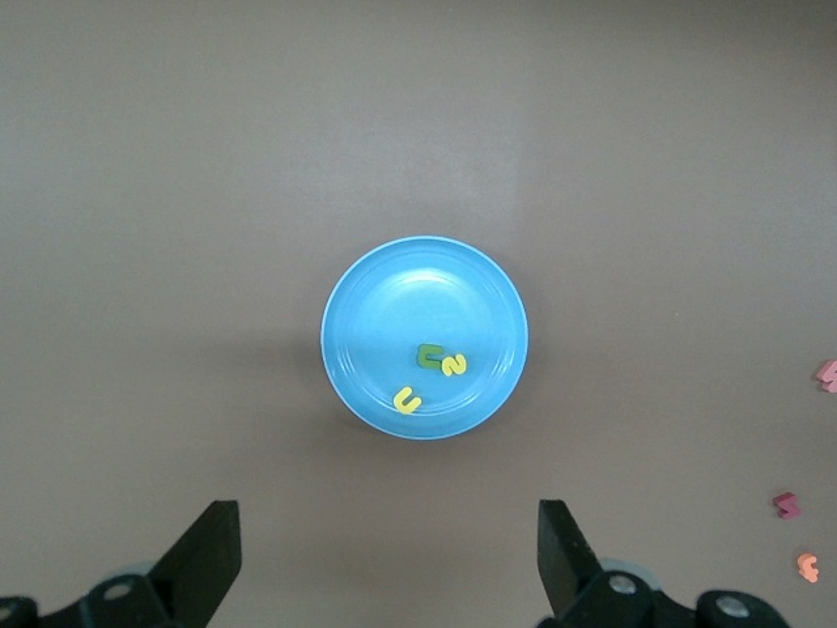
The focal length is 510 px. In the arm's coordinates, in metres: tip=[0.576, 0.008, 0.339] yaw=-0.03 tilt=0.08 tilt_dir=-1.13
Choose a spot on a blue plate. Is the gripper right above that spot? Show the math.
Blue plate: pixel (413, 293)
Where the gripper would land: (399, 327)
Error right in the picture ≈ 0.015 m
Error up in the picture ≈ 0.033 m
Picture right, in the arm's axes = (cos(yaw), sin(yaw)) = (cos(-0.03), sin(-0.03)) = (1.000, -0.030)
Picture up, in the arm's axes = (-sin(yaw), cos(yaw)) = (0.030, 1.000)
Move = error right × picture right + error up × picture up = 0.015 × (1.000, -0.030) + 0.033 × (0.030, 1.000) = (0.016, 0.033) m
Target = tip + move = (0.576, 0.008) + (0.016, 0.033) = (0.592, 0.041) m
Distance to move = √(0.016² + 0.033²) = 0.037 m
Lined up (within 0.02 m)? 0.037 ≥ 0.02, so no
